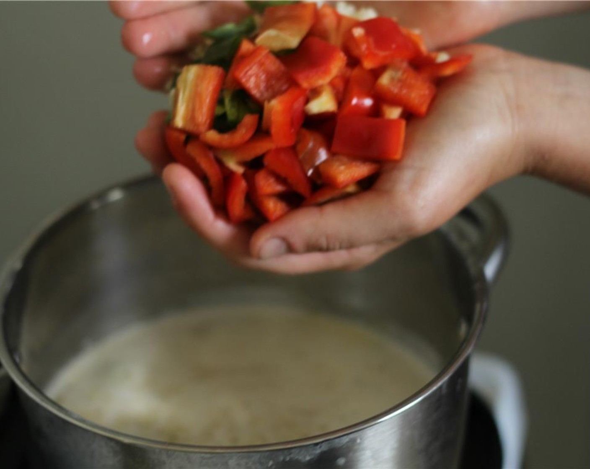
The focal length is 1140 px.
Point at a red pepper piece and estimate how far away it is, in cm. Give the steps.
Pixel: (379, 42)
Opposite edges: (344, 39), (416, 47)
Size in the image = √((416 − 344)² + (47 − 39)²) = 72 px
Real size ≈ 2.7 cm
Depth = focal length × real size ÷ size in the image = 1140 × 2.7 ÷ 72 = 42.8 cm
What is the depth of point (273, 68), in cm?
42.6
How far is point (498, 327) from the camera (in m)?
0.63
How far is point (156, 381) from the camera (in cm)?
51.4
